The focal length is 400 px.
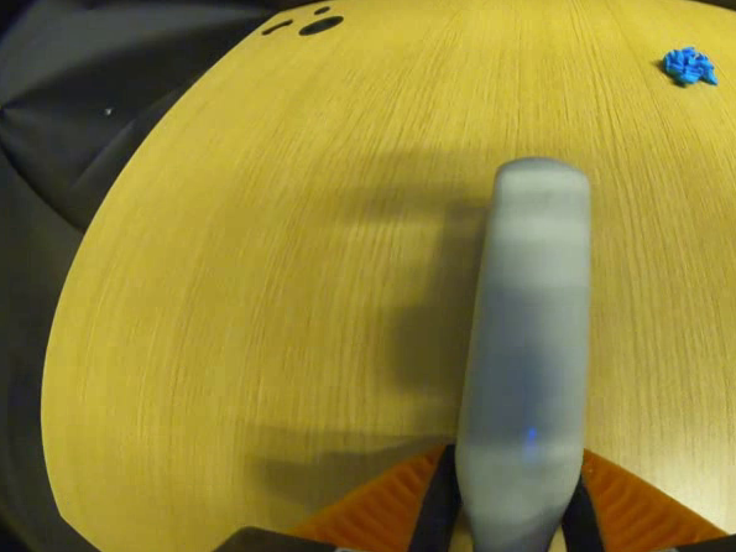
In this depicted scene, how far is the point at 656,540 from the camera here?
56mm

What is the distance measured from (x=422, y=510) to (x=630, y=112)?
264mm

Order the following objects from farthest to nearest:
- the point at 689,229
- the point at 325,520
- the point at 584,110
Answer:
the point at 584,110 → the point at 689,229 → the point at 325,520

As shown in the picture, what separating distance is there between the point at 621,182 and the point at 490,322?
0.129 m

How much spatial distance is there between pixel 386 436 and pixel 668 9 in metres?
0.532

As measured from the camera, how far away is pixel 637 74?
0.206m

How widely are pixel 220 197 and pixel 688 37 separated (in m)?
0.435

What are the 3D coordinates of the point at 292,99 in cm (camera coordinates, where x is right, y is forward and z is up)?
(-7.1, 28.8, 15.6)

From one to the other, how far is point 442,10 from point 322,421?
41.7 cm

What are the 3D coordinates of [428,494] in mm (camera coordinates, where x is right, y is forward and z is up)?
(13, 101, -73)

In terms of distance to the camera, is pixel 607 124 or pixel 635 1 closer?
pixel 607 124

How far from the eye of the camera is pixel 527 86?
0.734 feet

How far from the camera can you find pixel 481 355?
0.112 metres

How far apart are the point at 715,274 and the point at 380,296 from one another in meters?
0.160

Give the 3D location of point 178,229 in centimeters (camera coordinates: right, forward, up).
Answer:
(-13.4, 25.1, 3.5)

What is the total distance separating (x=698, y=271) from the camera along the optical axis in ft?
0.440

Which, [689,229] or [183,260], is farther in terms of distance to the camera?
[183,260]

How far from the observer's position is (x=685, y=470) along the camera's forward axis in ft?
0.327

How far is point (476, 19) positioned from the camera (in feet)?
0.964

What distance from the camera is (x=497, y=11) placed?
0.296 meters

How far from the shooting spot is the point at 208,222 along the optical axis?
24.3 centimetres

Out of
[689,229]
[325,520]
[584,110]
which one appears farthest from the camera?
[584,110]

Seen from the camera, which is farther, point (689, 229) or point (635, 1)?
point (635, 1)
